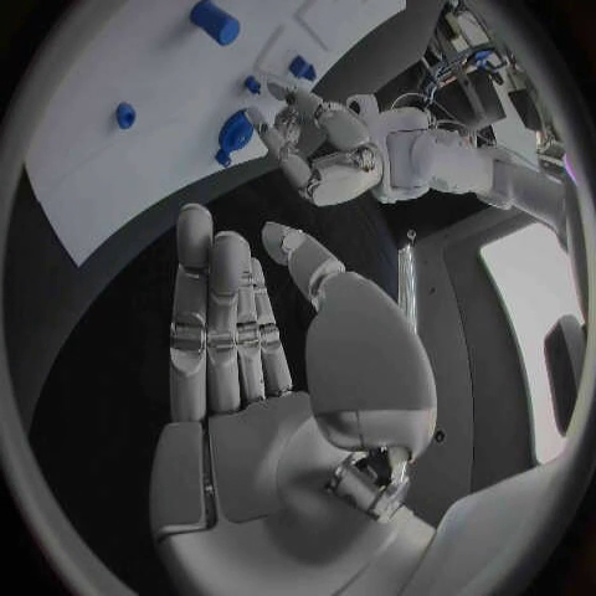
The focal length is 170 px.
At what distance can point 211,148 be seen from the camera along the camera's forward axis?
0.188 metres

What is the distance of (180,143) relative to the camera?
13.5 cm

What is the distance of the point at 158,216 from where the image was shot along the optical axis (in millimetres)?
216

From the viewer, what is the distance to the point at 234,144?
0.195m

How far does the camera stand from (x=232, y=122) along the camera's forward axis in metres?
0.167

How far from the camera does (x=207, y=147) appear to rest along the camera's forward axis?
0.589ft

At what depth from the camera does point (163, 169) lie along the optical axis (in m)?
0.142

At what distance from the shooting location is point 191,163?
17.9 cm
